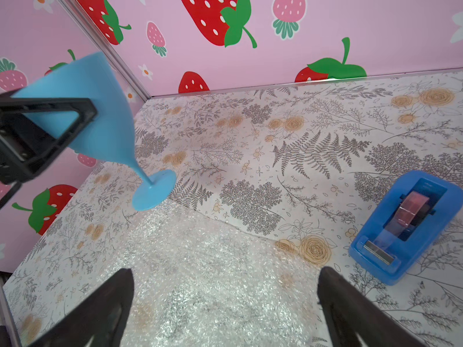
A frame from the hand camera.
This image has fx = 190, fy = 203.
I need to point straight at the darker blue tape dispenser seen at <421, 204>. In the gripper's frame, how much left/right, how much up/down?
Right: 7.9 inches; down: 1.2 inches

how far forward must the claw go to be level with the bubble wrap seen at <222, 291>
4.9 inches

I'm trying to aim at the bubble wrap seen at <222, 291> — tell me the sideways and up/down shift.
Left: 0.1 inches; down: 7.6 inches

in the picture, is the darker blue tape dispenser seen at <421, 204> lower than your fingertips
No

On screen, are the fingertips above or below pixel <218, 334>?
Above

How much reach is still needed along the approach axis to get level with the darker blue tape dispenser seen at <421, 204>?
4.1 inches

